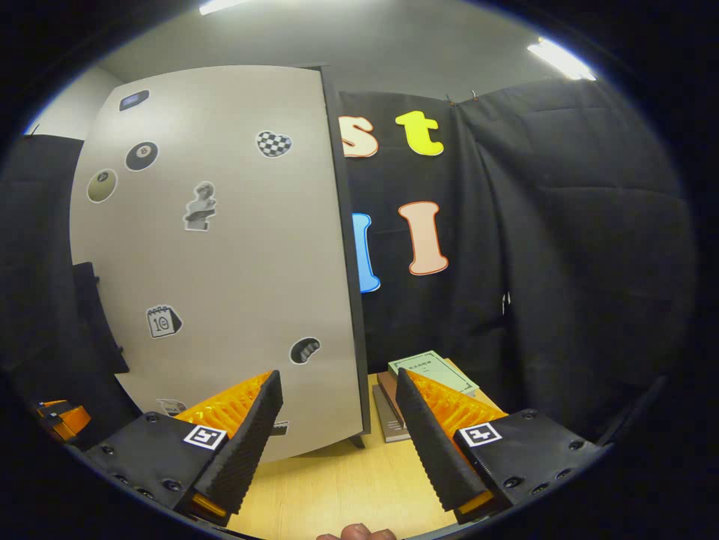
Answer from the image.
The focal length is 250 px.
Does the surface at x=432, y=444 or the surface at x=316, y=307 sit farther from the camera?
surface at x=316, y=307
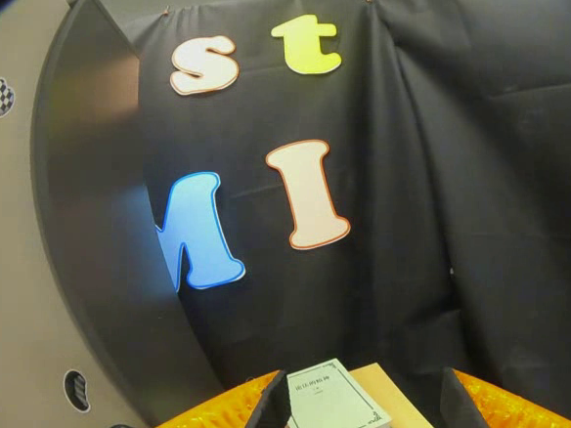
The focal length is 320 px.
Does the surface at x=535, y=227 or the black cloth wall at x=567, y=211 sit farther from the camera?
surface at x=535, y=227
